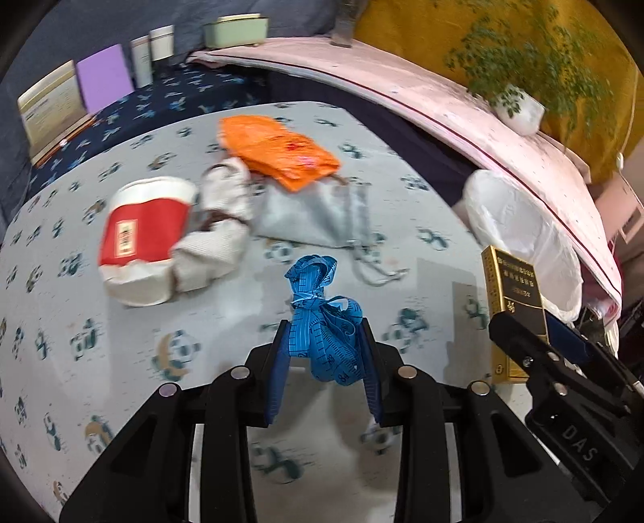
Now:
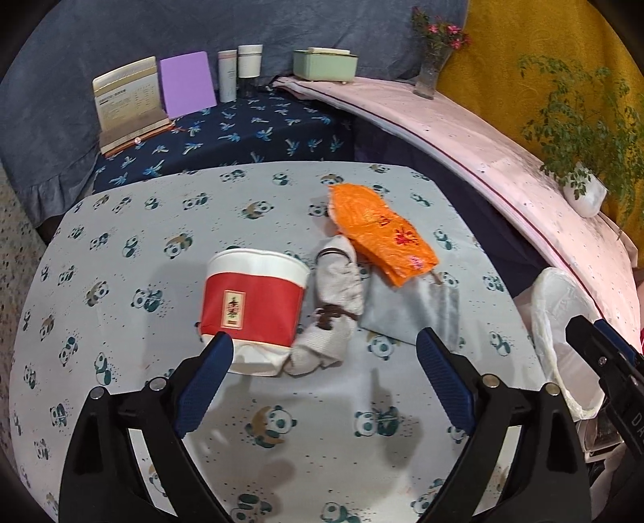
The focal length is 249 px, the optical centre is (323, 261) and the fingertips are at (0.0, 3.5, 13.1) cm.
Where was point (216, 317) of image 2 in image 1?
[111, 249]
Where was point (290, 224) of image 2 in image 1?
[189, 164]
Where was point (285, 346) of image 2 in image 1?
[170, 259]
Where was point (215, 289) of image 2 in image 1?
[110, 226]
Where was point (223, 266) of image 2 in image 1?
[117, 204]
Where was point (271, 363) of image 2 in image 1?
[154, 275]
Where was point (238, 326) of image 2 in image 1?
[130, 253]
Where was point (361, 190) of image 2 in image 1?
[254, 118]
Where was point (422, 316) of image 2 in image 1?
[325, 214]
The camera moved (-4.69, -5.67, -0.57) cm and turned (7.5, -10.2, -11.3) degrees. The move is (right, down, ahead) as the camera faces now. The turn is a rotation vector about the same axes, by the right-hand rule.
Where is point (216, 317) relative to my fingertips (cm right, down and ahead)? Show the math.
Match in image 1: (111, 249)
Lens distortion: too large to triangulate
Depth by eye ≈ 16.0 cm
Right of the camera ≈ -7.5 cm
Down from the camera ≈ 4.0 cm
Offset = (right, down, depth) − fingertips = (-7.5, 4.0, 16.0) − (0.0, 3.5, 13.1) = (-7.5, 0.5, 2.9) cm
Between the fingers? no
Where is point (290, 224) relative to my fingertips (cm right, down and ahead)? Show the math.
Match in image 1: (189, 164)
Lens distortion: too large to triangulate
Depth by eye ≈ 27.0 cm
Right of the camera = (x − centre x) × depth ÷ focal length = (290 − 323) × 27.0 ÷ 249 = -3.6 cm
Down from the camera = (y − centre y) × depth ÷ focal length = (224 − 261) × 27.0 ÷ 249 = -4.0 cm
Offset = (right, down, depth) − fingertips = (-3.6, -4.0, 27.0) − (0.0, 3.5, 13.1) = (-3.6, -7.5, 13.9) cm
Between the fingers? no
